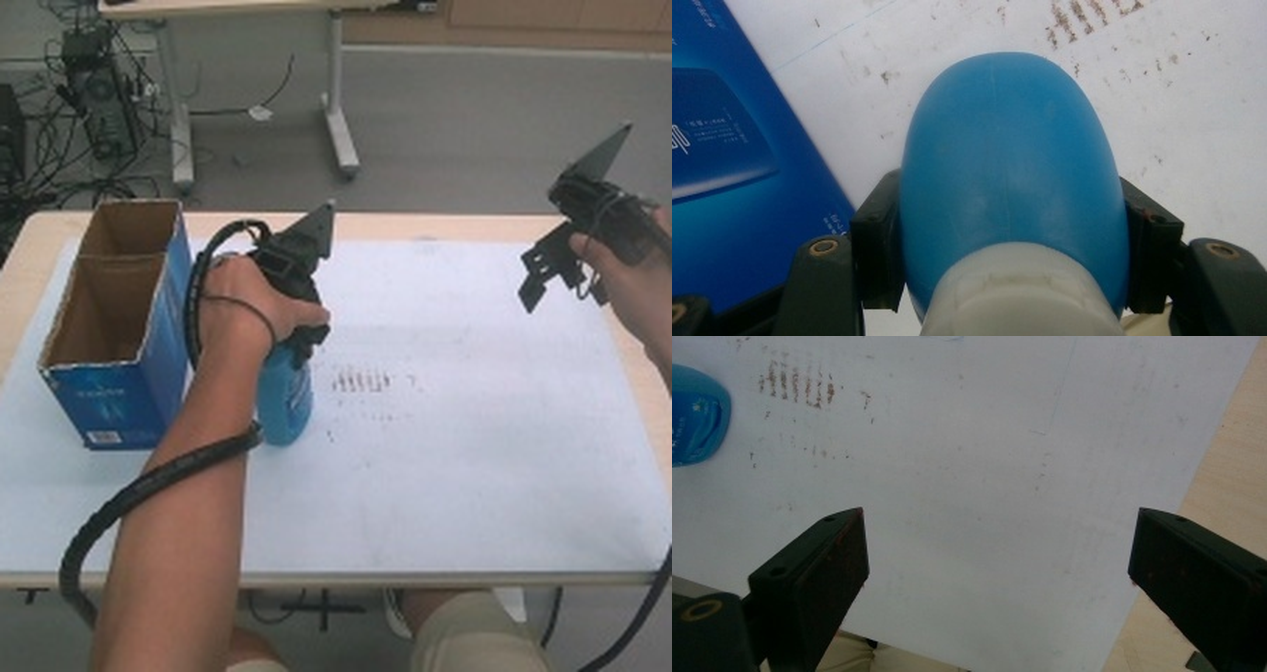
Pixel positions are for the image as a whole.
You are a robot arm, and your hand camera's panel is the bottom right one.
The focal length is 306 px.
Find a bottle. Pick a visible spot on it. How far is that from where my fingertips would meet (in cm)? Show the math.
Where the fingertips would meet: at (993, 522), depth ≈ 11.2 cm
Bottle: at (694, 413), depth ≈ 25.5 cm
Ahead = object depth − fingertip depth = 25.5 − 11.2 = 14.3 cm
Right of the fingertips ≈ -23.9 cm
Down from the fingertips ≈ -8.3 cm
Distance = √(ahead² + right² + down²) = √(14.3² + (-23.9)² + (-8.3)²) = 29.1 cm
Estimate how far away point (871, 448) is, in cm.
27.4
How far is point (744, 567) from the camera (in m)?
0.327
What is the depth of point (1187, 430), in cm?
23.6
